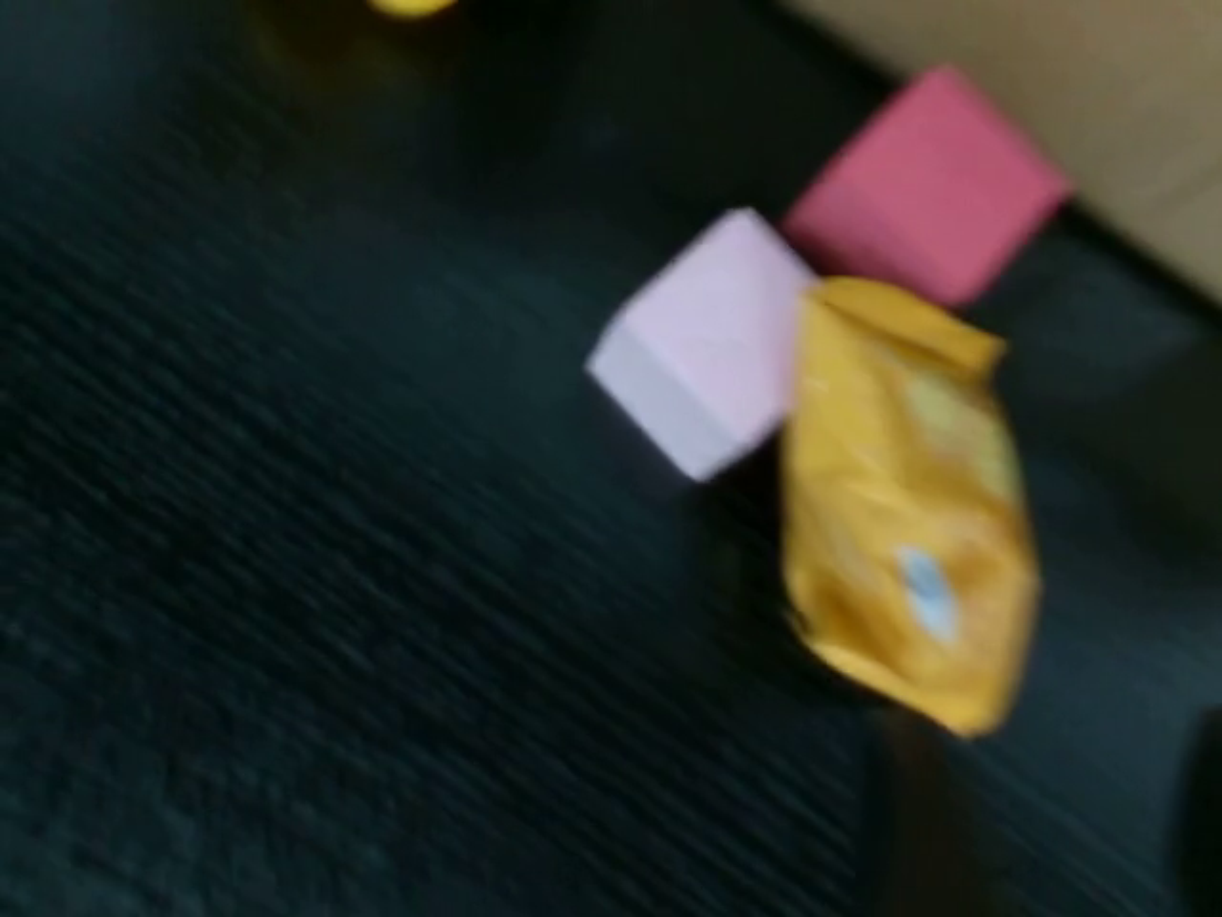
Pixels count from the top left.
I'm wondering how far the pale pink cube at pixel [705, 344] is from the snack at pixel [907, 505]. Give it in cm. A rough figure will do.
5 cm
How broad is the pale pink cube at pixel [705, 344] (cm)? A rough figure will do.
5 cm
